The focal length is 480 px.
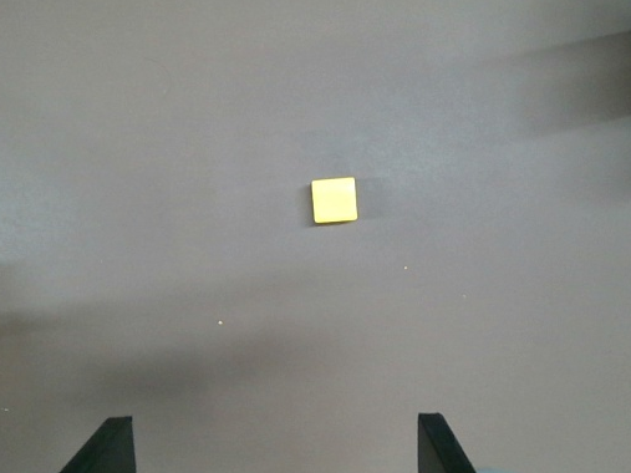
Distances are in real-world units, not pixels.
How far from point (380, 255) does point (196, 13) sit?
37.5 centimetres

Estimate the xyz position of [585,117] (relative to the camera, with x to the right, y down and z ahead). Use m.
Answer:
(0.329, -0.145, 0.591)

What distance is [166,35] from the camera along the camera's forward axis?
0.594 meters

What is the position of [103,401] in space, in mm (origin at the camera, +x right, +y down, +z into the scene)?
(-281, 219, 625)

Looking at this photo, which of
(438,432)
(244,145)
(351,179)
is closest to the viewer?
(438,432)

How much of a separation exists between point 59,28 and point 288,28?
0.937 ft

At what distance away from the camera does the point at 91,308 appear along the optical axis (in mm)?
617

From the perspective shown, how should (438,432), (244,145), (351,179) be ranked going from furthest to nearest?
(244,145) > (351,179) > (438,432)

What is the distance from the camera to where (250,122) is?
0.599 m

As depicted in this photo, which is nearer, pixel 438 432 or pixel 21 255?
pixel 438 432

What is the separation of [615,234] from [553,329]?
0.140 meters

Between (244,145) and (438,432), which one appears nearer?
(438,432)

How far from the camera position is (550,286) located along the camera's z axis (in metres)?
0.604

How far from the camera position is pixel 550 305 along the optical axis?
1.987ft

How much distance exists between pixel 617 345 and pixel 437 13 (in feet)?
1.546

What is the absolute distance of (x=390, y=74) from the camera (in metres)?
0.592

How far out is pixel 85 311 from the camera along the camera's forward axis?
24.33 inches

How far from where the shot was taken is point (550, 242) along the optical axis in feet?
1.972

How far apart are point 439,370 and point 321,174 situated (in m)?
0.290

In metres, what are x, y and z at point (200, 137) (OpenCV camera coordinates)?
(-0.143, -0.123, 0.601)

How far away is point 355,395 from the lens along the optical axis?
24.33 inches

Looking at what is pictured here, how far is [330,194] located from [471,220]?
7.17 inches

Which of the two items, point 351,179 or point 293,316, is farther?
point 293,316
